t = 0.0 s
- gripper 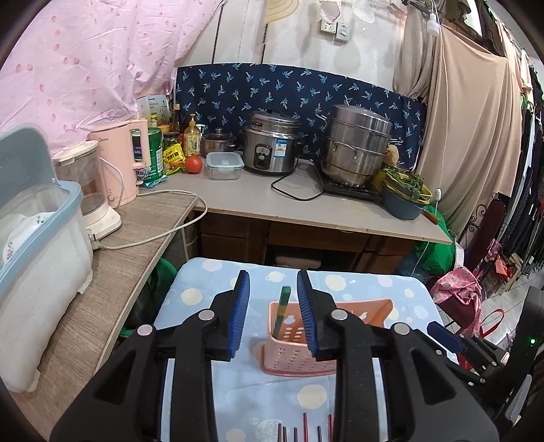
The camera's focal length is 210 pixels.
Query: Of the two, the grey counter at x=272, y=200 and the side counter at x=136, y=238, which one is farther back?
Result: The grey counter
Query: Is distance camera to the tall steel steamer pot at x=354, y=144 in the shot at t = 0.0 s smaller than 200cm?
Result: Yep
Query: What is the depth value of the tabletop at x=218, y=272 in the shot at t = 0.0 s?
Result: 47.4cm
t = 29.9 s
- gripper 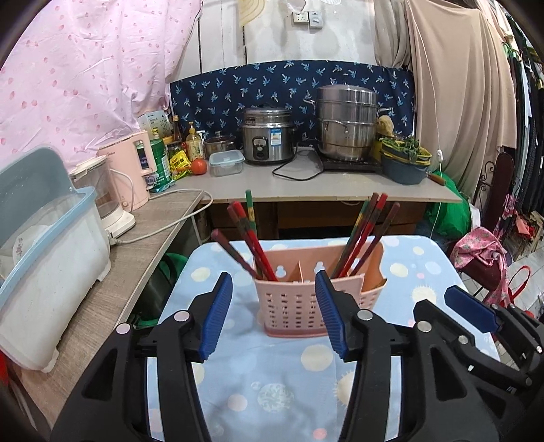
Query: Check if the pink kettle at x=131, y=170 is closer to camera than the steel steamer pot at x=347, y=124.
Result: Yep
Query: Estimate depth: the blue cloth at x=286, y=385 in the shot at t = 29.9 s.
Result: 24.0cm
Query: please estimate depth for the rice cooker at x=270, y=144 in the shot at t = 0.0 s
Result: 81.6cm
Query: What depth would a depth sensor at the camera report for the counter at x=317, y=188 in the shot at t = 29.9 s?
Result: 71.4cm
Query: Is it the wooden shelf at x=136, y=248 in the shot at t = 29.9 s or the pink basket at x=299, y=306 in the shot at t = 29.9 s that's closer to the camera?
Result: The pink basket
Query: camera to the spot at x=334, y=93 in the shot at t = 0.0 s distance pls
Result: 91.7cm
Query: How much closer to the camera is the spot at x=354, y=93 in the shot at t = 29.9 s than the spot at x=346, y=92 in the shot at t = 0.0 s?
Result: 25.1cm
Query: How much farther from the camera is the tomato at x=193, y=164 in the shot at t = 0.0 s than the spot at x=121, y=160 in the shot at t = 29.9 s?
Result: 29.8cm
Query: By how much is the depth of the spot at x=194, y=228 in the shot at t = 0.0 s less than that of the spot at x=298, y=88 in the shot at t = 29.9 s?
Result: 14.3cm
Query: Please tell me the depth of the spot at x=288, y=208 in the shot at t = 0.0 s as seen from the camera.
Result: 69.4cm
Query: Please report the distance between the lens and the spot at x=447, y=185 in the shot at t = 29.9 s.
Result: 80.0cm
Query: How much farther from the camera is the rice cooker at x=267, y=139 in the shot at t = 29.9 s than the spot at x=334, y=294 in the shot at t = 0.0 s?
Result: 41.4cm
